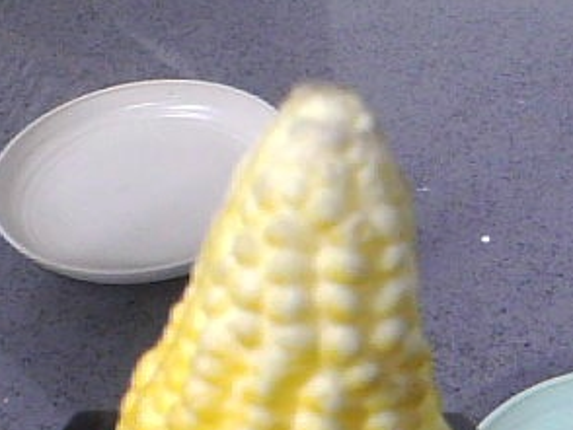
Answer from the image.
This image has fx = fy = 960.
the spot at pixel (156,392) camera range:
95 mm.
Distance (the spot at pixel (14,277), the spot at pixel (156,392)):
514 mm.
estimated depth of the spot at pixel (394,135):
663 mm.
